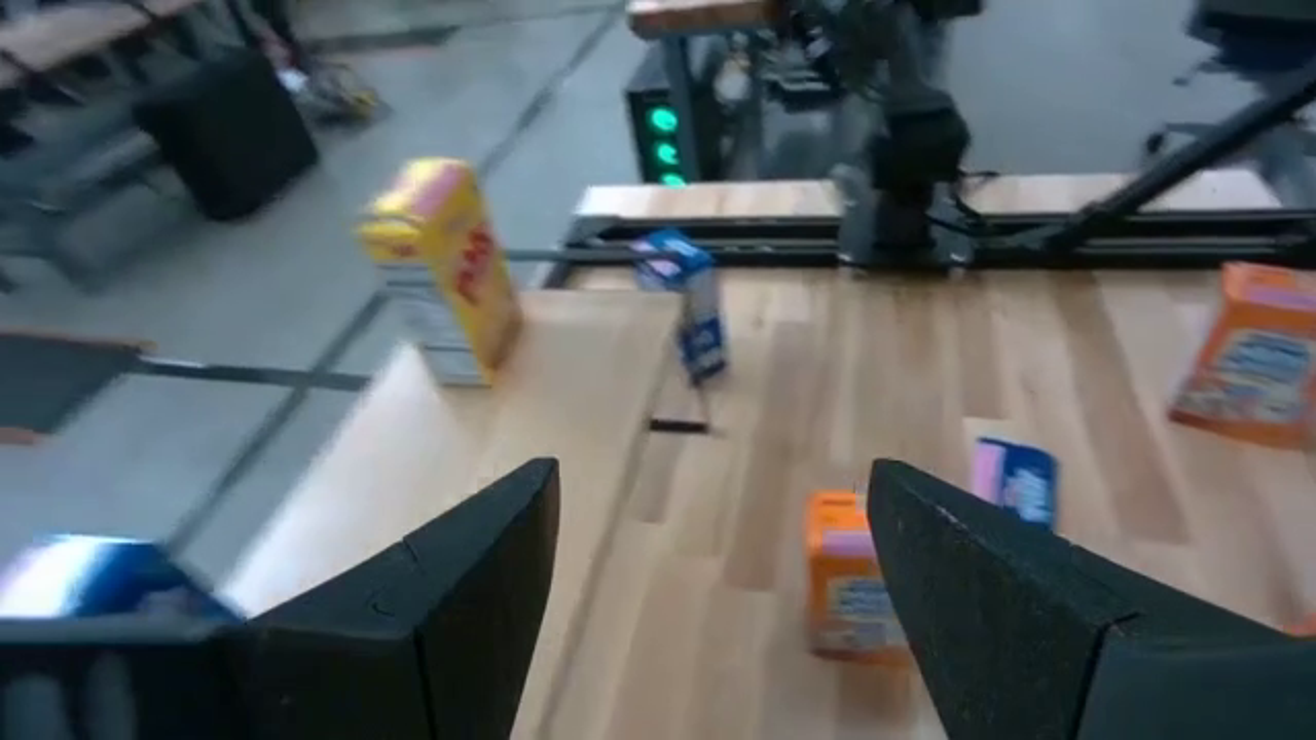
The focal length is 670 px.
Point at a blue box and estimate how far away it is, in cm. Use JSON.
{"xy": [679, 274], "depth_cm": 53.6}
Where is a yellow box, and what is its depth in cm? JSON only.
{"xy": [426, 235], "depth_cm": 35.7}
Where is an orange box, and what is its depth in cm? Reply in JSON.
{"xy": [1245, 393], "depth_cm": 46.0}
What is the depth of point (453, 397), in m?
0.428
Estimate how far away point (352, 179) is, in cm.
316.4
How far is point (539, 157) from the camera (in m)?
3.047
